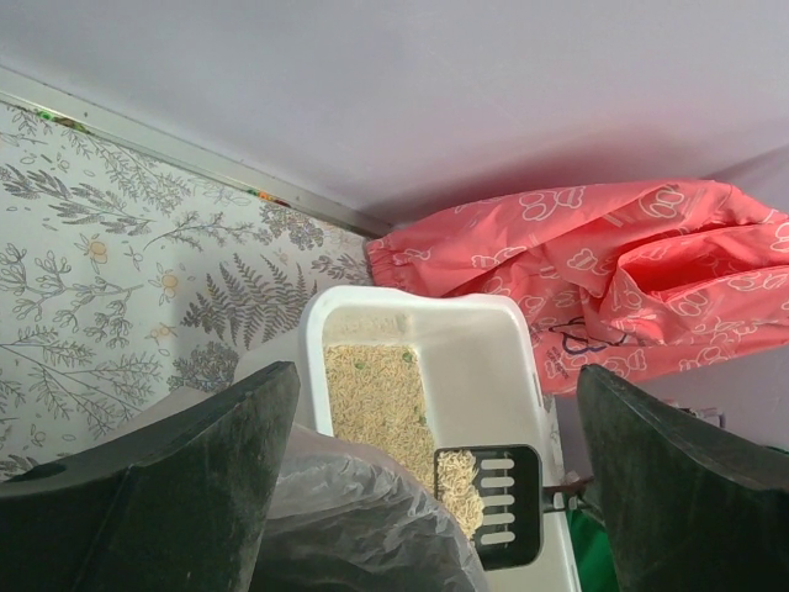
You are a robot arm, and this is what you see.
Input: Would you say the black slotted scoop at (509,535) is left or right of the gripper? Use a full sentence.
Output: Aligning the TCP with the black slotted scoop at (509,535) requires a shift to the right.
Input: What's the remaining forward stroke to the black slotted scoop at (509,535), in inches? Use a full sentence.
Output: Along the tool axis, the black slotted scoop at (509,535) sits beyond the tool tip by 2.2 inches.
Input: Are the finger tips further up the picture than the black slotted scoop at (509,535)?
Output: Yes.
